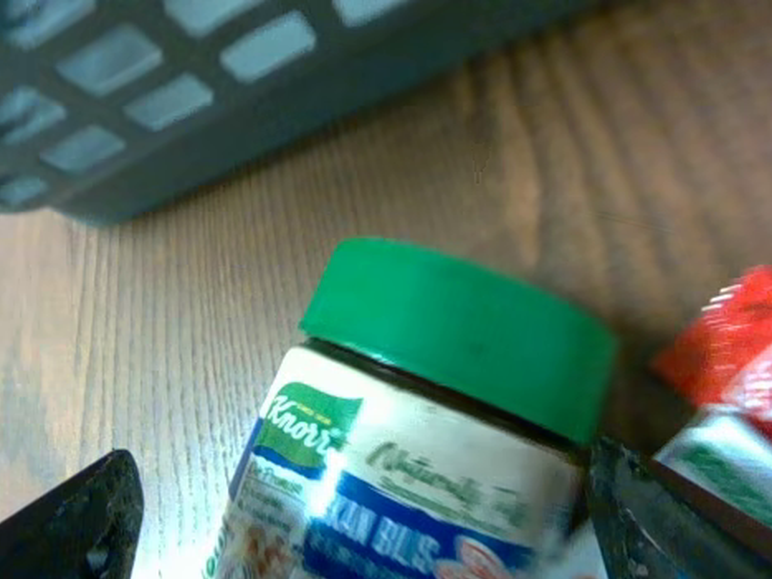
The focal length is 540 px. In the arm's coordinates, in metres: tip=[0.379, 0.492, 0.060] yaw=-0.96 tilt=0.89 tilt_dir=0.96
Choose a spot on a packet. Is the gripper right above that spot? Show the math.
Packet: at (771, 361)
Going straight down, the gripper lands at: (351, 492)
Error right in the picture ≈ 0.081 m
Error up in the picture ≈ 0.028 m
Picture right, in the arm's axes = (cos(yaw), sin(yaw)) = (cos(-0.96), sin(-0.96)) = (0.574, -0.819)
Picture up, in the arm's axes = (-sin(yaw), cos(yaw)) = (0.819, 0.574)
Move = error right × picture right + error up × picture up = 0.081 × (0.574, -0.819) + 0.028 × (0.819, 0.574) = (0.069, -0.050) m
Target = tip + move = (0.379, 0.492) + (0.069, -0.050) = (0.448, 0.442) m
Distance to move = √(0.069² + (-0.050)²) = 0.085 m
Lined up (within 0.02 m)? 0.085 ≥ 0.02, so no
